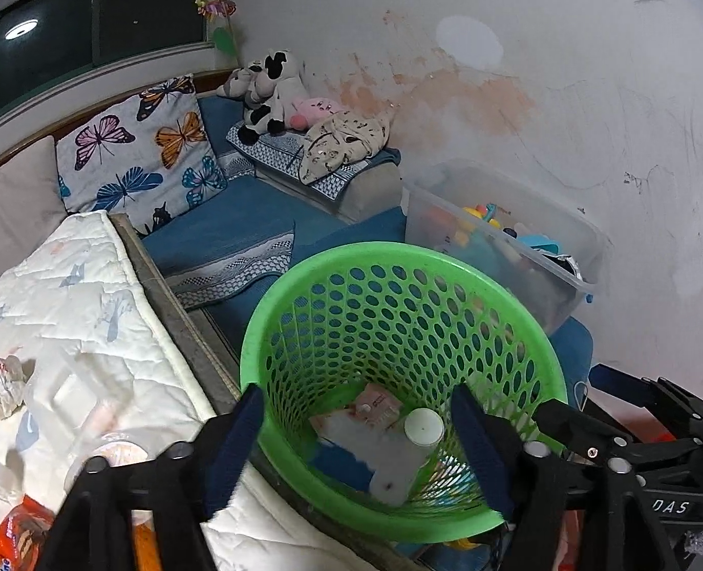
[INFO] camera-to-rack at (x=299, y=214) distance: Not visible.
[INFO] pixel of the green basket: (x=305, y=286)
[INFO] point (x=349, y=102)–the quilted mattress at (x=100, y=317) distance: 1020 millimetres.
